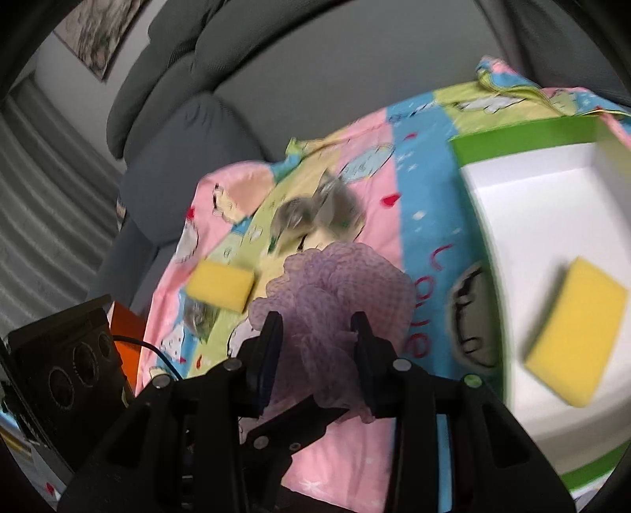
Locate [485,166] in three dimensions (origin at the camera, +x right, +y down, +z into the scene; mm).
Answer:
(168, -90, 186)

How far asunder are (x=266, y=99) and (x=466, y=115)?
1.650ft

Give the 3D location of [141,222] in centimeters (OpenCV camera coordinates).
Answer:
(-71.5, -14.1, 79.1)

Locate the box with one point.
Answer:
[524,130]

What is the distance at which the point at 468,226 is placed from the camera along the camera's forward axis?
8.08 inches

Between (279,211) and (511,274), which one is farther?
(279,211)

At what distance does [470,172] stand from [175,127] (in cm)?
66.3

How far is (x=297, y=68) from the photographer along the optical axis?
472 mm

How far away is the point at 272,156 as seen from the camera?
67.7 centimetres

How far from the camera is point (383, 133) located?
16.86 inches

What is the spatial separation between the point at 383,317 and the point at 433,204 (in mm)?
179

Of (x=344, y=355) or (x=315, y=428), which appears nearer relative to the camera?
(x=315, y=428)

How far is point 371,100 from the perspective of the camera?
484 millimetres

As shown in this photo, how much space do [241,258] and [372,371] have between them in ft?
1.344

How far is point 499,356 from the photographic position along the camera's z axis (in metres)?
0.129

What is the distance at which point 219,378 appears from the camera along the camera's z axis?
0.068 meters

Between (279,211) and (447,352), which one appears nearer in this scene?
(447,352)

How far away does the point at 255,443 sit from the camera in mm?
74
